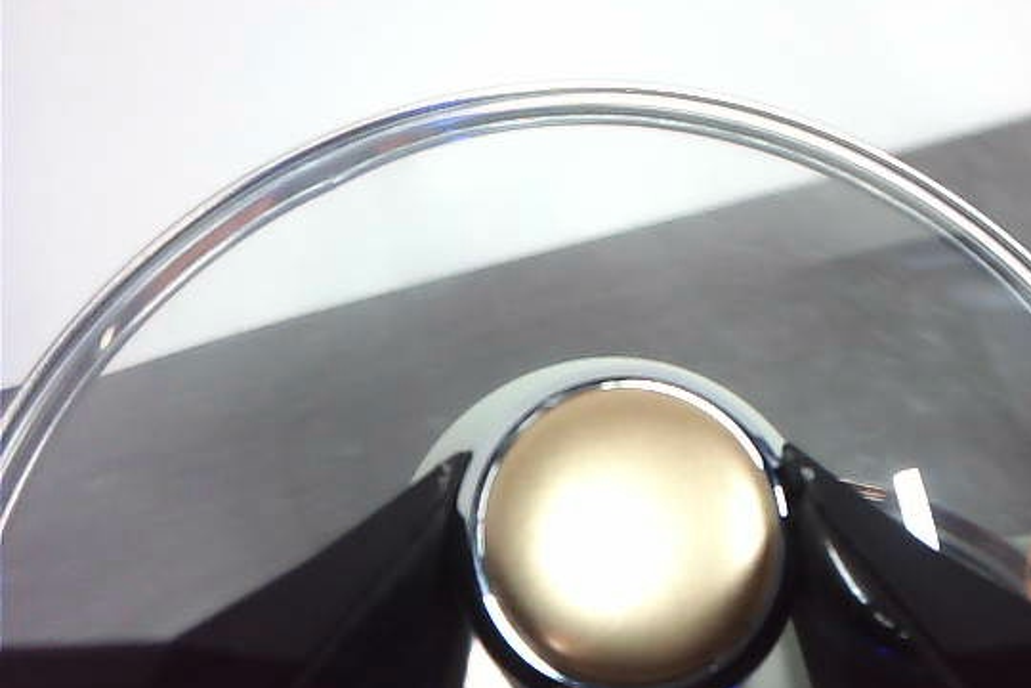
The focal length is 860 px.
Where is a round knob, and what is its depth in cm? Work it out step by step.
Position in the image: (631, 528)
Endpoints: (590, 388), (668, 682)
Apparent size = sqrt((668 - 590)^2 + (682 - 388)^2) = 304 px
Physical size ≈ 3.5 cm
Depth = focal length * physical size / apparent size = 860 * 3.5 / 304 = 9.9 cm
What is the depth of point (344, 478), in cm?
64.2
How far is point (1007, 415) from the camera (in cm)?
64.7
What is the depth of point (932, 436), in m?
0.636
